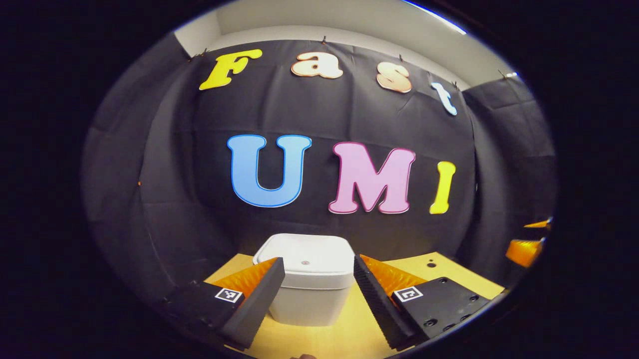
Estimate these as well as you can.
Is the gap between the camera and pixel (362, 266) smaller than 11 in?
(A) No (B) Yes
B
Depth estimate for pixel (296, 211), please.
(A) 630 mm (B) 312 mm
A
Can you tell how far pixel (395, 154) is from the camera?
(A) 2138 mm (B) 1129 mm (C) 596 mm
C
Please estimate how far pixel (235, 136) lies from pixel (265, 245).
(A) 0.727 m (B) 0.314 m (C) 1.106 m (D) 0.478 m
D
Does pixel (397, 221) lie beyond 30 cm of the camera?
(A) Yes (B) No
A
